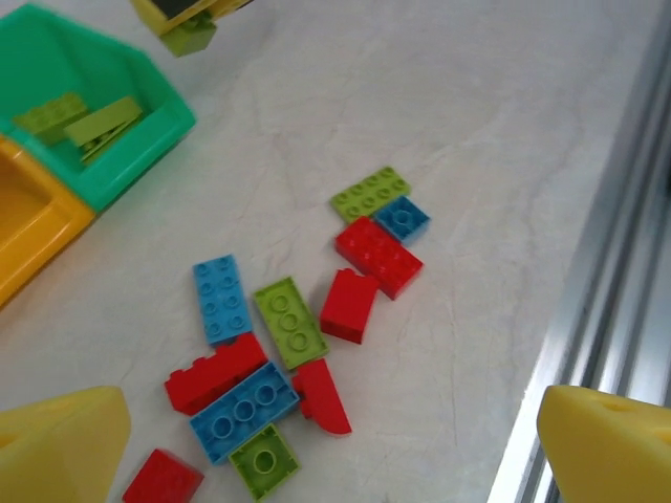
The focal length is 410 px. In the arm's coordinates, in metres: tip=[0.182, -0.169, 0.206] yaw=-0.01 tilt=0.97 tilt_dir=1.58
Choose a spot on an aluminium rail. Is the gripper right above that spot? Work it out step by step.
Aluminium rail: at (598, 283)
Going straight down, the gripper lands at: (337, 457)
Gap right in the picture ≈ 0.206 m
Gap up in the picture ≈ 0.121 m
Picture right, in the arm's axes = (cos(yaw), sin(yaw)) = (cos(-0.01), sin(-0.01)) = (1.000, -0.010)
Picture up, in the arm's axes = (-sin(yaw), cos(yaw)) = (0.010, 1.000)
Move = gap right × picture right + gap up × picture up = 0.206 × (1.000, -0.010) + 0.121 × (0.010, 1.000) = (0.207, 0.119) m
Goal = tip + move = (0.182, -0.169) + (0.207, 0.119) = (0.389, -0.050) m
Length of the move = √(0.207² + 0.119²) = 0.239 m
Lined up (within 0.02 m)? 0.239 ≥ 0.02, so no
